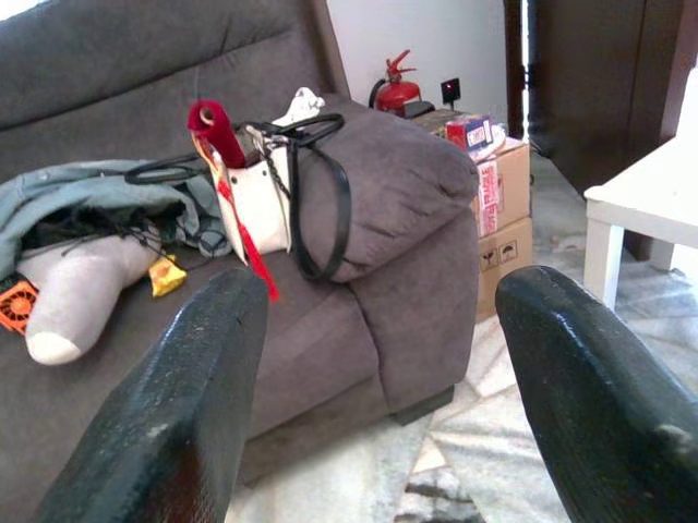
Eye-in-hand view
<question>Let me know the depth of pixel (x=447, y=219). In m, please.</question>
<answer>Estimated at 0.683 m.</answer>
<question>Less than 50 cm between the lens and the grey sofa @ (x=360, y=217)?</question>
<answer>no</answer>
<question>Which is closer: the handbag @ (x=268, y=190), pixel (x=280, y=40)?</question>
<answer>The handbag @ (x=268, y=190), by the look of it.</answer>
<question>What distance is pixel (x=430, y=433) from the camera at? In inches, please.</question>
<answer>It's roughly 37.1 in from the lens.</answer>
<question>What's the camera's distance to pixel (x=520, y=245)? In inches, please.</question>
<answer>I'd say 42.8 in.</answer>
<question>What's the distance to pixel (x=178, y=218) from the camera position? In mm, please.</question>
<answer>I'd estimate 840 mm.</answer>
